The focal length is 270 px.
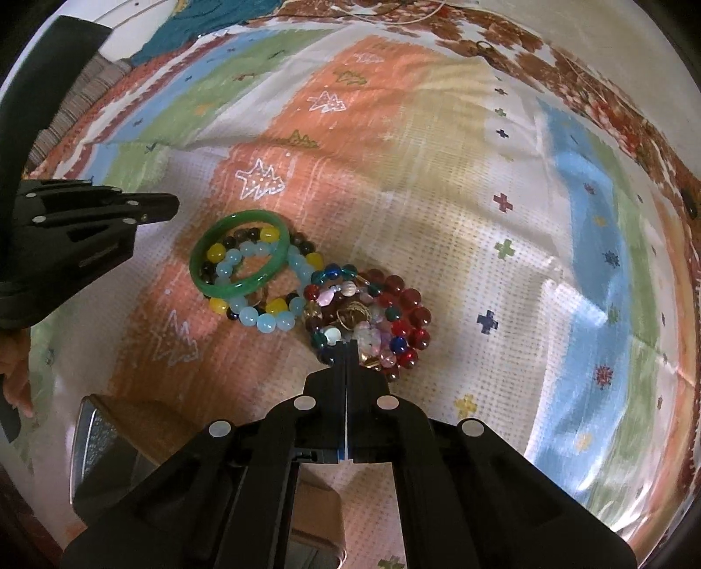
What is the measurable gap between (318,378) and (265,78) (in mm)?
347

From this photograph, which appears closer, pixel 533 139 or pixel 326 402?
pixel 326 402

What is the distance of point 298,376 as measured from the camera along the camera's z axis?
0.15 metres

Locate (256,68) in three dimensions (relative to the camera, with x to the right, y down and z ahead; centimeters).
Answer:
(-12.9, -30.0, 26.4)

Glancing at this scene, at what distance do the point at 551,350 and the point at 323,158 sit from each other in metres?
0.22

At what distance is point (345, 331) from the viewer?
152 mm

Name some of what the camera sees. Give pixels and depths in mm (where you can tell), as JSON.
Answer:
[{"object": "blue beads", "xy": [267, 324], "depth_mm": 149}, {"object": "bangle", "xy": [239, 287]}]

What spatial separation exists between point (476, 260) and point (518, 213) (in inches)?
2.79

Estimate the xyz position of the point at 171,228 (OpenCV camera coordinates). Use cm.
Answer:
(-13.9, -4.5, 17.5)

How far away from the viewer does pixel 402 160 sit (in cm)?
20.2

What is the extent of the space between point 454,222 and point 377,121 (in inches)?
5.14

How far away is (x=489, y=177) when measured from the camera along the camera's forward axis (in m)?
0.20

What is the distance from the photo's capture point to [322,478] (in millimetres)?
129

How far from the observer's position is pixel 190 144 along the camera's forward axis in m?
0.20

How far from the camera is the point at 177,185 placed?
0.19 meters

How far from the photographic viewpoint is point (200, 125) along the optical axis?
0.707ft

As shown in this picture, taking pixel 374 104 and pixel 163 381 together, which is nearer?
pixel 163 381

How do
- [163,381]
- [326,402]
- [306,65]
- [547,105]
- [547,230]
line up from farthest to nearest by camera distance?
1. [547,105]
2. [306,65]
3. [547,230]
4. [163,381]
5. [326,402]
